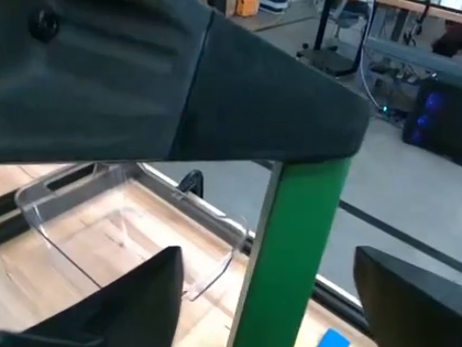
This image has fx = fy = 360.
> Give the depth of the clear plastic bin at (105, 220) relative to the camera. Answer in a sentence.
Its depth is about 0.550 m.
